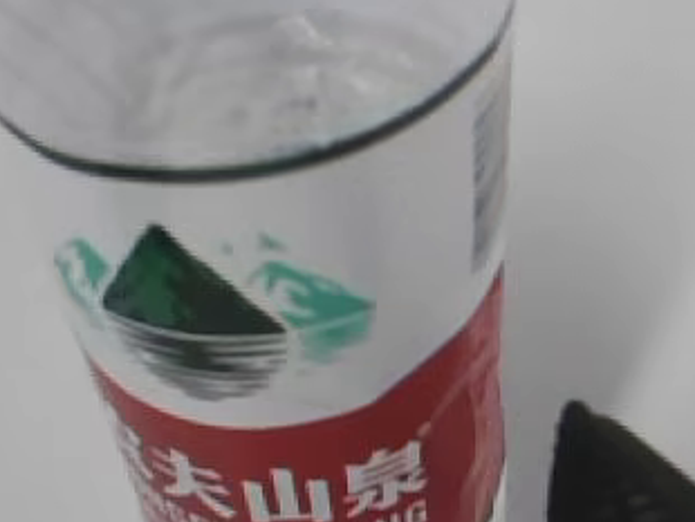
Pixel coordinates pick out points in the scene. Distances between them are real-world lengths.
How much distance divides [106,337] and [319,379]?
2.7 cm

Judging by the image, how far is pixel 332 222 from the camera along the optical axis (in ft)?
0.39

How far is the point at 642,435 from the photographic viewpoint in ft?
0.76

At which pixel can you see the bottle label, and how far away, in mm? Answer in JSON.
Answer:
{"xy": [281, 431], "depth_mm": 138}

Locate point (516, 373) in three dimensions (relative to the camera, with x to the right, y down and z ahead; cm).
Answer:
(3.7, 2.5, 24.6)

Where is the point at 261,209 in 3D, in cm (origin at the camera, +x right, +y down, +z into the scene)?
(-0.9, -0.5, 11.3)

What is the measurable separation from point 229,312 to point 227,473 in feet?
0.11

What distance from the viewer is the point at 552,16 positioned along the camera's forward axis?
0.34 meters

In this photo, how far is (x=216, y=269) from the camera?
4.63 inches

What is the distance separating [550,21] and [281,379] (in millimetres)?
237

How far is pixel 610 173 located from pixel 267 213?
0.19 metres

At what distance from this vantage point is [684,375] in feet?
0.80

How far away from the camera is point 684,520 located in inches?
3.76

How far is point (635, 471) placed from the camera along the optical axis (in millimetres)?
104

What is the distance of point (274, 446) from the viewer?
0.461 feet
